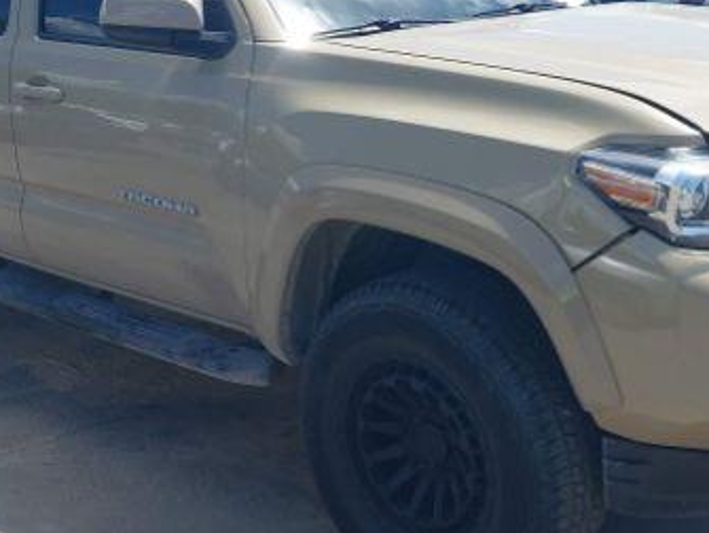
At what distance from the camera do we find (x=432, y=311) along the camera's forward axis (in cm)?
319

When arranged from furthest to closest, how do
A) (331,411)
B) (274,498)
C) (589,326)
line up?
1. (274,498)
2. (331,411)
3. (589,326)

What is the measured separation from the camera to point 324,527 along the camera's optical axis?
4.00 metres

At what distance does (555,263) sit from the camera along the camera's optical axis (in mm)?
2919

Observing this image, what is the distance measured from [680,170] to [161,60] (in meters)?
1.81

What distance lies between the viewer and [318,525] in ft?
13.2

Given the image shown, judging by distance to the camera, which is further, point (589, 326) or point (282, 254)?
point (282, 254)

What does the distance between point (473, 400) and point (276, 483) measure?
1372 millimetres

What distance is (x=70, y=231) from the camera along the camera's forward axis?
4425 mm

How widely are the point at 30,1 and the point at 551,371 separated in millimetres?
2476

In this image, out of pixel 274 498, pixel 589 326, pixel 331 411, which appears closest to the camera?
pixel 589 326

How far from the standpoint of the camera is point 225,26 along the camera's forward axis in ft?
12.5

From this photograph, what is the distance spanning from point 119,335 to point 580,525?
180 cm

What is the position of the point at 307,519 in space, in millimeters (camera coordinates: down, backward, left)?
(800, -4060, 146)

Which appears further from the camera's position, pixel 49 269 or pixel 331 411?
pixel 49 269

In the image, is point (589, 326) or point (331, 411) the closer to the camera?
point (589, 326)

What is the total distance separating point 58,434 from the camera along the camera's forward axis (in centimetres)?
479

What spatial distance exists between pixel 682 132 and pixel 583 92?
0.29 m

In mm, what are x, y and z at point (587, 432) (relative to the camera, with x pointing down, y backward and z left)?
(410, -3125, -575)

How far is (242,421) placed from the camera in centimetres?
486

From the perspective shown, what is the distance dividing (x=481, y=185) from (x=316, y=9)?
40.5 inches

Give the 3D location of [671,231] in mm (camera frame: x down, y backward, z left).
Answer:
(-77, -2785, -705)

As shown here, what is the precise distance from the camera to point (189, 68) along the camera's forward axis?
3829 mm
